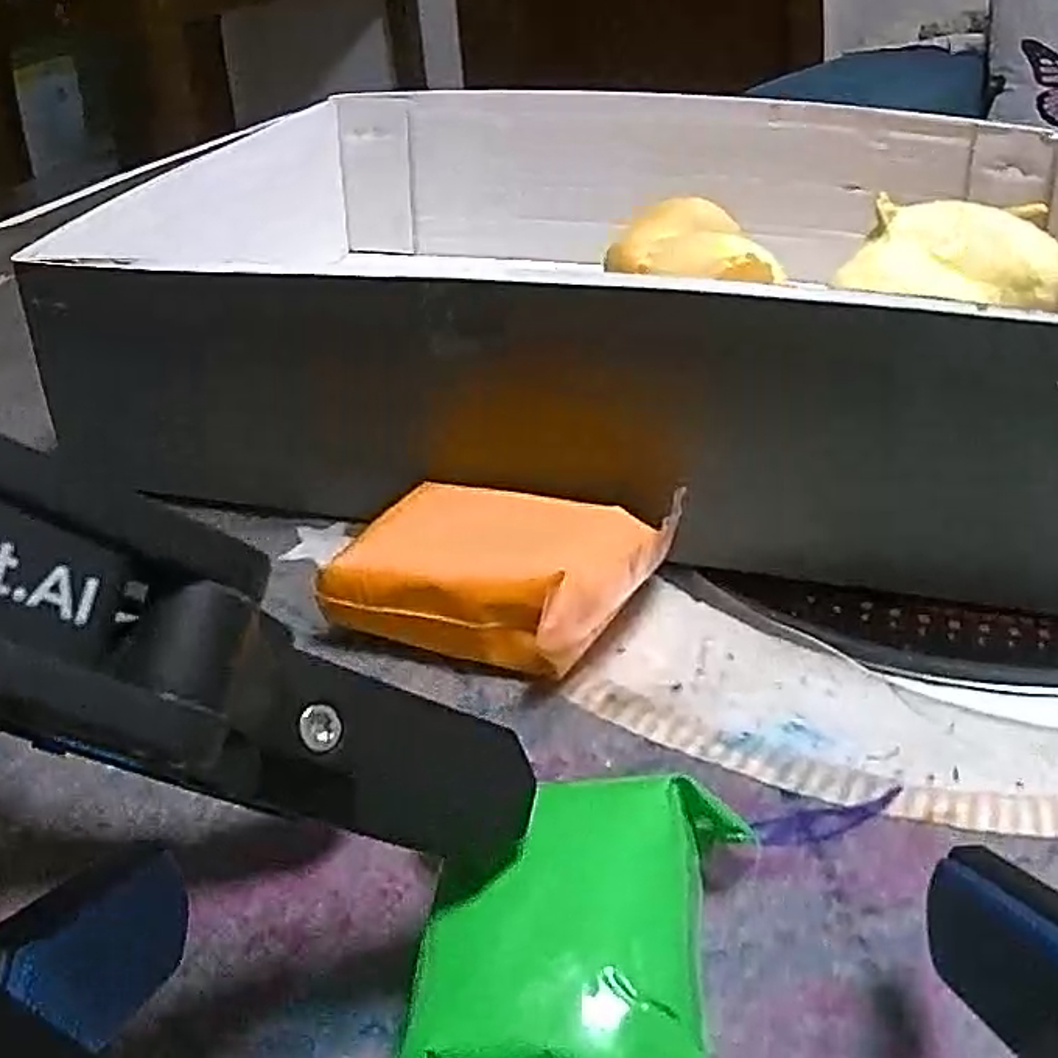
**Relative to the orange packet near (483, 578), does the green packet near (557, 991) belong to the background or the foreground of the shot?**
the foreground

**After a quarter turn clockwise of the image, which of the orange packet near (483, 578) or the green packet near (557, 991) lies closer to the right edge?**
the orange packet

